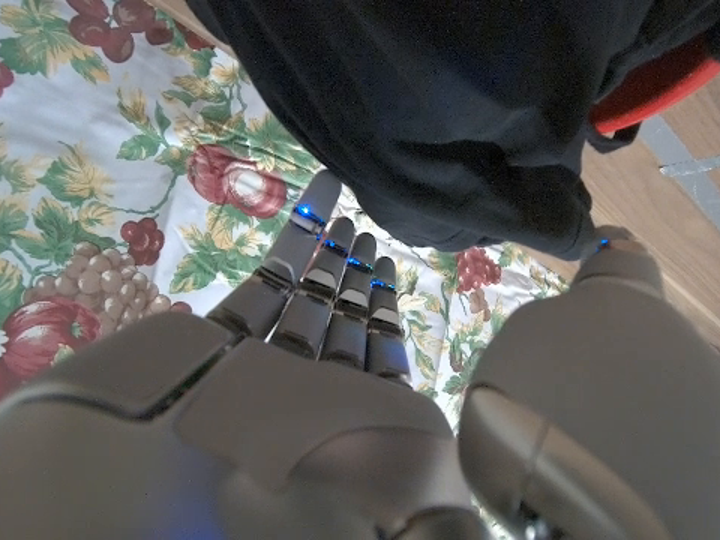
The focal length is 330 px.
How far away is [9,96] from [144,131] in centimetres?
9.6

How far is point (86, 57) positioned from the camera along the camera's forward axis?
34.0 centimetres

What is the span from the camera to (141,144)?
1.144 feet

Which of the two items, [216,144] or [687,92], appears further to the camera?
[216,144]

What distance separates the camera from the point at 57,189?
335 mm

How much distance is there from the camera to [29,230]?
32.8 centimetres

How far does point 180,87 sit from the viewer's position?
1.161 feet

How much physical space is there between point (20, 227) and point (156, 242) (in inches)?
4.13

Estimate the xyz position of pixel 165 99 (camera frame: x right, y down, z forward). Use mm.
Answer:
(-188, -154, 350)

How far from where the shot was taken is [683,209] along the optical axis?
268 mm

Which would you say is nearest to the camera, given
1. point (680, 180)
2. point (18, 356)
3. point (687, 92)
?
point (687, 92)

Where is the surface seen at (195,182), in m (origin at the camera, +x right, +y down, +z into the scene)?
(-0.161, -0.080, 0.351)

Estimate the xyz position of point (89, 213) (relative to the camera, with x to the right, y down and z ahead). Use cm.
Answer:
(-25.3, -4.9, 34.2)

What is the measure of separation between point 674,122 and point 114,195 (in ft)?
1.520

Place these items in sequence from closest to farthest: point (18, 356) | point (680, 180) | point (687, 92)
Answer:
point (687, 92)
point (680, 180)
point (18, 356)

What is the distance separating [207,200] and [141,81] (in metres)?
0.119

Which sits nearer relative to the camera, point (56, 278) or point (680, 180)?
point (680, 180)

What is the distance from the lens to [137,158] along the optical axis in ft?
1.150

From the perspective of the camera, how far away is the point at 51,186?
1.096 ft

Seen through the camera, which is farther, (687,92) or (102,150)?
(102,150)

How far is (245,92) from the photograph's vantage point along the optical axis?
0.366 meters

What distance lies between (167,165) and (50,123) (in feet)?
0.313

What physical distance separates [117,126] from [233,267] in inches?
6.28
